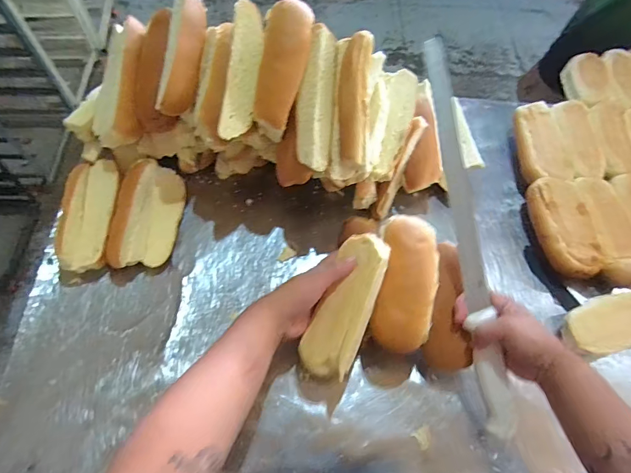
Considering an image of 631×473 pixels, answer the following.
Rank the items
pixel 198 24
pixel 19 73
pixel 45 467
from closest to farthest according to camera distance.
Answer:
pixel 45 467 → pixel 198 24 → pixel 19 73

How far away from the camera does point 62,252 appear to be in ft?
1.604

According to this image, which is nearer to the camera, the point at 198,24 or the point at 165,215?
the point at 198,24

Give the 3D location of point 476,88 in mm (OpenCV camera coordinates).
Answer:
(783, -724, 1902)

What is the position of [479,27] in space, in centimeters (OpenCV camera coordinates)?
(87.7, -111.7, 208.8)

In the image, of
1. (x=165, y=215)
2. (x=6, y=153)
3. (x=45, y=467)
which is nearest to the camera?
(x=45, y=467)

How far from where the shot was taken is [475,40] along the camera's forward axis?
80.34 inches

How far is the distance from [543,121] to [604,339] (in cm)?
33.8

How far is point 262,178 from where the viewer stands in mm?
612

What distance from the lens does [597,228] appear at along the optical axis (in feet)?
1.752

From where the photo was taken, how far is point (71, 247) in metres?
0.496

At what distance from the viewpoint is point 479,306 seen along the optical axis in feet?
1.392

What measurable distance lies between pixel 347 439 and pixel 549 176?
0.456 meters

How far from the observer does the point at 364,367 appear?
18.91 inches

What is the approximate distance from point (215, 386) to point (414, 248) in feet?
0.816

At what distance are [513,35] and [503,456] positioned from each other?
2228mm

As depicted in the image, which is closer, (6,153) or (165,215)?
(165,215)

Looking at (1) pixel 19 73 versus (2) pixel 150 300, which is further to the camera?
(1) pixel 19 73

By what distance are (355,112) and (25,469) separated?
527 mm

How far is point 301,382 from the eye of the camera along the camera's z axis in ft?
1.519

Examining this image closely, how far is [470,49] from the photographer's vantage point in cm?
202.7

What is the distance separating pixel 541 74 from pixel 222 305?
0.974 metres

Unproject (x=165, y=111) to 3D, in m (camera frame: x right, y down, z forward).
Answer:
(-0.184, -0.153, 0.479)
